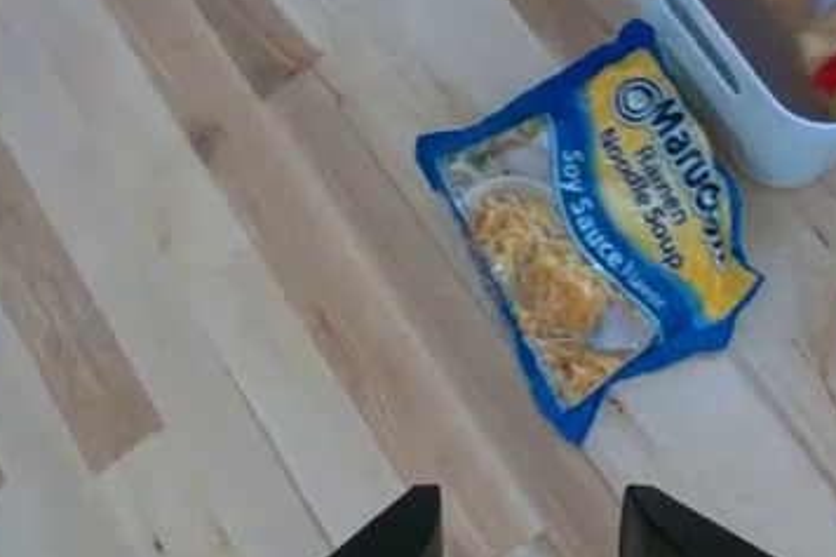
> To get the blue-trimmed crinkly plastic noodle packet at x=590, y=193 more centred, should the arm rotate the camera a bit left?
no
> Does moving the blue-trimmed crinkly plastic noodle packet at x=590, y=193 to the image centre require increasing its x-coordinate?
no
